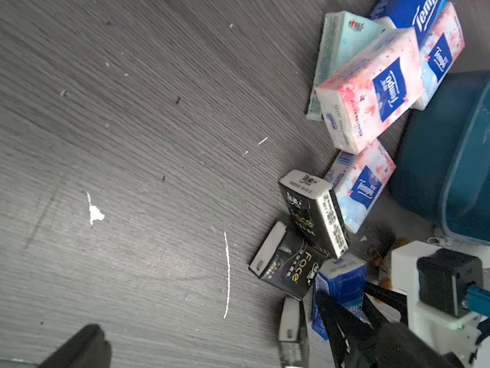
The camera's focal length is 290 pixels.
1. Swinging the camera right or left: which one points it more away from the pink Tempo pack at pixel (375, 86)? Answer in JSON.
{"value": "left"}
2. Suppose the picture is shown in a mirror. Does the pink Tempo pack at pixel (375, 86) then appear on the left? Answer in JSON.
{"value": "yes"}
